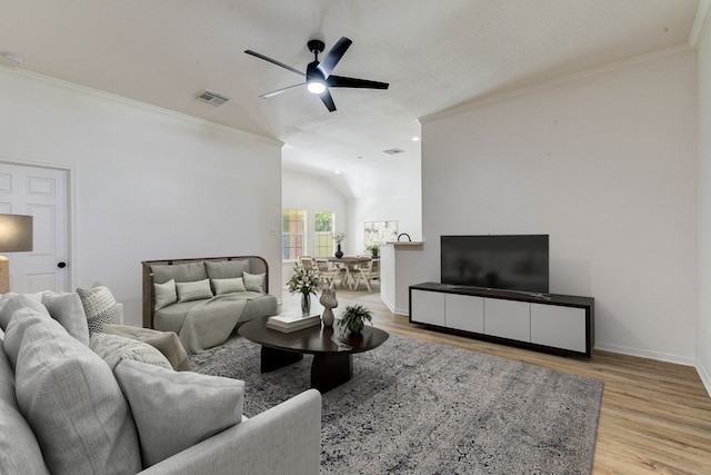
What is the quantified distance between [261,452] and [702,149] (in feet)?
13.3

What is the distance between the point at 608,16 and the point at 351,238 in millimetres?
8356

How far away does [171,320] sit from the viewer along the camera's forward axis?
349 centimetres

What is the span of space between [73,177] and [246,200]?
89.2 inches

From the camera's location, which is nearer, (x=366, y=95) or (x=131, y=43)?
(x=131, y=43)

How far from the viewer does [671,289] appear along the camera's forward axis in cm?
323

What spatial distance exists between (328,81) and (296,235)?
6430mm

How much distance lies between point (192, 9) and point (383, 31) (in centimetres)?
153

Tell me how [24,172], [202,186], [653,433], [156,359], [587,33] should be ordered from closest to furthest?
[156,359]
[653,433]
[587,33]
[24,172]
[202,186]

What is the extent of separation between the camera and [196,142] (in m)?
5.02

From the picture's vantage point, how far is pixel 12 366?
1102mm

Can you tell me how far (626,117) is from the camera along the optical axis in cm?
344

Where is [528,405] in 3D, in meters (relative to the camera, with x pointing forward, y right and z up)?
(2.37, 1.21, -1.17)

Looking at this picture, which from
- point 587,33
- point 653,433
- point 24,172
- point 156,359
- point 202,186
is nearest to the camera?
point 156,359

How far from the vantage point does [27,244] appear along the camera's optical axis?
8.27ft

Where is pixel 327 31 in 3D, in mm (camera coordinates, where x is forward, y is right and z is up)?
(2914, -243, 1762)

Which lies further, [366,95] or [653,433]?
[366,95]

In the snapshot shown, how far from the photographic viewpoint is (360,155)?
7.19 metres

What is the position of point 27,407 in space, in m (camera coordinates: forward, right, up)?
(0.84, -0.81, -0.42)

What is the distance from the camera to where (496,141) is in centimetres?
430

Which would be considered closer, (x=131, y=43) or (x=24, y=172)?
(x=131, y=43)

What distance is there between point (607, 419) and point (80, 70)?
5542 millimetres

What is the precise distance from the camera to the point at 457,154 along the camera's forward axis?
15.2 ft
